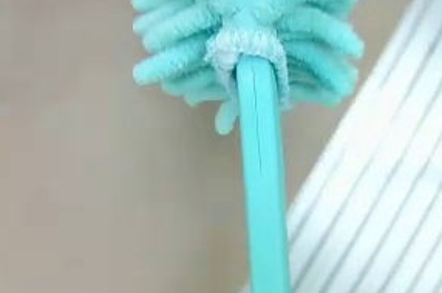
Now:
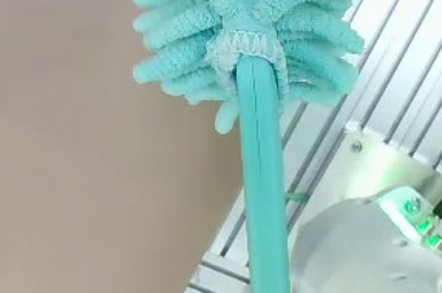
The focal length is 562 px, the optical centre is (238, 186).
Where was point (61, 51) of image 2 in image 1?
[50, 266]
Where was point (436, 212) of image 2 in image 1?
out of view
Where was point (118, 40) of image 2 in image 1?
[96, 263]
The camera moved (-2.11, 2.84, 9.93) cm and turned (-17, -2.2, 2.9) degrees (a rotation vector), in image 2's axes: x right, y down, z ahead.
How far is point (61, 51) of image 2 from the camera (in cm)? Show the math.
Same point in image 1: (50, 266)
Lens distortion: too large to triangulate
Depth by eye ~ 34.3 cm
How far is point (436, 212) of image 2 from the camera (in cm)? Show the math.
Same point in image 1: out of view, so can't triangulate
Depth by eye ~ 50.2 cm
